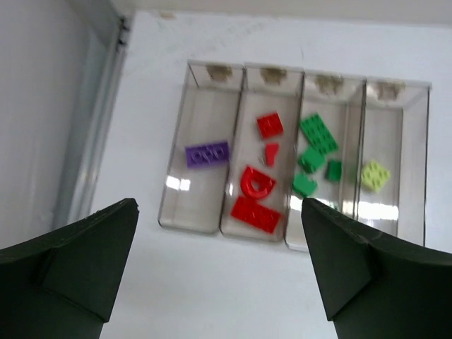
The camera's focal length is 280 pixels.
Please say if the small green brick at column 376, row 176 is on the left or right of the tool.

My answer: right.

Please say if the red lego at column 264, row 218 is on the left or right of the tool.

My answer: right.

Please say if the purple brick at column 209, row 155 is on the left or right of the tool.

My answer: left.

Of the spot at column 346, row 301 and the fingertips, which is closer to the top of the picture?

The fingertips are closer to the top edge than the spot at column 346, row 301.

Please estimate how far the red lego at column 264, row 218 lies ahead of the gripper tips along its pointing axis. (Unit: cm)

Something like 10.5 centimeters.

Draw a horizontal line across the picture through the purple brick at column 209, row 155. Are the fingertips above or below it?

In the picture, the fingertips are below the purple brick at column 209, row 155.

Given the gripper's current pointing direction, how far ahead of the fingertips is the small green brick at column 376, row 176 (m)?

Close to 0.148 meters.

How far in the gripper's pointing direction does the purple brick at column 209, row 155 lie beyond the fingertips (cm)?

Roughly 19.1 centimeters ahead of the tips.

